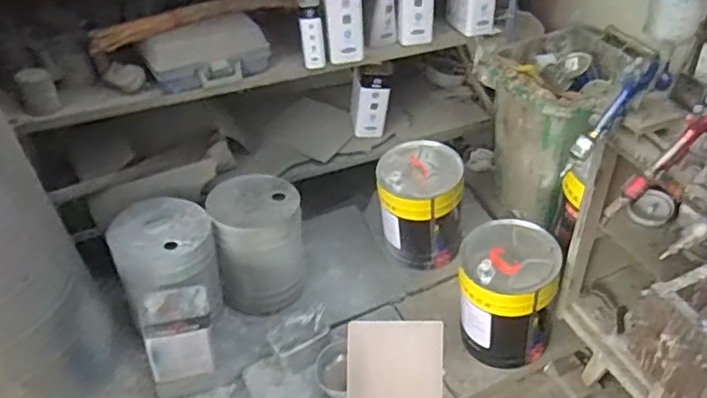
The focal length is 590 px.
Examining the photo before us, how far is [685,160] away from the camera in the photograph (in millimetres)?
994

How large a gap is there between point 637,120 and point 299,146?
1.261 m

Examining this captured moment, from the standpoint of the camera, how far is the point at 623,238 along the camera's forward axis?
130.4cm

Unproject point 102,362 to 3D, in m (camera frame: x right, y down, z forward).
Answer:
(-0.700, 0.464, 1.735)

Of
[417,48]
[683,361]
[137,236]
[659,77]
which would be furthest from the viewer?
[417,48]

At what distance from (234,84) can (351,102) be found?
0.454m

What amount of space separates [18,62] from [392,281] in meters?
1.276

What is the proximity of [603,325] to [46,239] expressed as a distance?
1394 mm

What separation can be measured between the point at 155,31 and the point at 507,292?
1178 mm

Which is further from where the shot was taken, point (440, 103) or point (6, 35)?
point (440, 103)

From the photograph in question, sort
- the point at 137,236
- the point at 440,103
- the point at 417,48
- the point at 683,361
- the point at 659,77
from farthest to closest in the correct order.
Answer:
the point at 440,103 > the point at 417,48 > the point at 137,236 > the point at 659,77 > the point at 683,361

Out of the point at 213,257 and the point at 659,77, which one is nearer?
the point at 659,77

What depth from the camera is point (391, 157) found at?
6.154 ft

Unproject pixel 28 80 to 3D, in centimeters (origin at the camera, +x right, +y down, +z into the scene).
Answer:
(-86.3, -31.3, 173.1)

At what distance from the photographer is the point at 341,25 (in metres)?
1.763

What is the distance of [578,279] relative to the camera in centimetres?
147.9

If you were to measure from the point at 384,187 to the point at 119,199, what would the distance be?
2.784ft

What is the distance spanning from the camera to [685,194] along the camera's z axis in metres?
1.030

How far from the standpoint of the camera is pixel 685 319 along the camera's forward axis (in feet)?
2.821

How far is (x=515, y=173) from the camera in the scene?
1.921 metres

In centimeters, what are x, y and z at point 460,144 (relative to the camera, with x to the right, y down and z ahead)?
(45.5, -22.5, 245.3)

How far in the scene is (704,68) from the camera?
1131 millimetres

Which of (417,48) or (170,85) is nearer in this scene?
(170,85)
